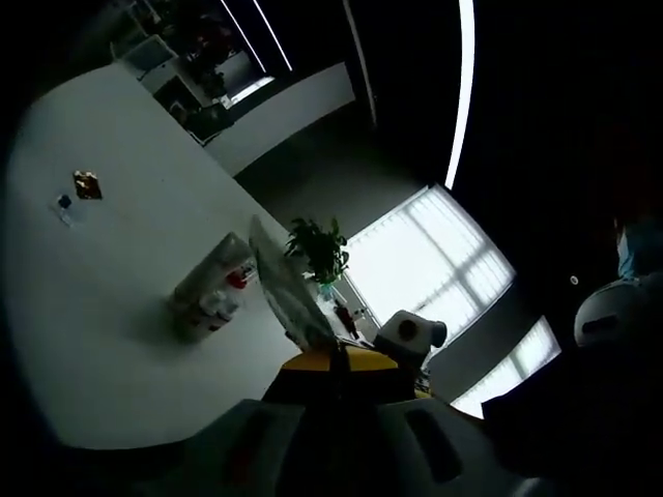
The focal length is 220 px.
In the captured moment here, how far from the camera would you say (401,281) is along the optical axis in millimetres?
2494

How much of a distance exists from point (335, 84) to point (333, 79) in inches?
3.75

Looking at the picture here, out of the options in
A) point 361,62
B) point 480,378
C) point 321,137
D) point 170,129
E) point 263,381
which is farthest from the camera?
point 321,137

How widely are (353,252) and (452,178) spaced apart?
5.033 feet

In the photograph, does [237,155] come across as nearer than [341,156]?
Yes

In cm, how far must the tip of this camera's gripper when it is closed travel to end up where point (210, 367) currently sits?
30.1

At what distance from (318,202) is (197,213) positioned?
2567 millimetres

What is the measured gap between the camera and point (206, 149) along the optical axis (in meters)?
2.298

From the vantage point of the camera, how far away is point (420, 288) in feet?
7.869

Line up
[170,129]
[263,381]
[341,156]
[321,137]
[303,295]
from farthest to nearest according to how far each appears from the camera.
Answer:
[321,137]
[341,156]
[170,129]
[263,381]
[303,295]

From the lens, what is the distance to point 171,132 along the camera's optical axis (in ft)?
2.024

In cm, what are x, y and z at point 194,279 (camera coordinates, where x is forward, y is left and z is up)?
(27.9, 21.4, -4.6)

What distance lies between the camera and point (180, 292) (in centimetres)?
27.9

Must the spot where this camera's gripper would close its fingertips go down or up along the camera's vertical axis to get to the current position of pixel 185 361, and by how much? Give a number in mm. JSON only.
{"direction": "down", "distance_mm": 124}

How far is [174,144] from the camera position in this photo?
23.93 inches

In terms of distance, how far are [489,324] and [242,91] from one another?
651.8 cm

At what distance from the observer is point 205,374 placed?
263 mm

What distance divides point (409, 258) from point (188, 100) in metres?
3.188

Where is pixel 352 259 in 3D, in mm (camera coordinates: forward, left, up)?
(2747, -218, -137)

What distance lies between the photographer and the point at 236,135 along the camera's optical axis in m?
2.407

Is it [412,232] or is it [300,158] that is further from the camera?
[300,158]

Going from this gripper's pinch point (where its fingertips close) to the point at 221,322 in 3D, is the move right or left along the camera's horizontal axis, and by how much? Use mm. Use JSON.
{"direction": "left", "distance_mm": 178}

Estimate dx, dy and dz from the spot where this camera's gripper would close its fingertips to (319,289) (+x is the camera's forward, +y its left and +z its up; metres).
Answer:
(1.104, 0.088, -0.182)

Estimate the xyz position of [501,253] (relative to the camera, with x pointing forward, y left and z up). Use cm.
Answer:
(218.4, -211.2, -5.9)

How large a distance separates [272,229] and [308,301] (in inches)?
52.54

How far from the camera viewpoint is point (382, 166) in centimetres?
305.1

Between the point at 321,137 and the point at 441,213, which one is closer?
the point at 441,213
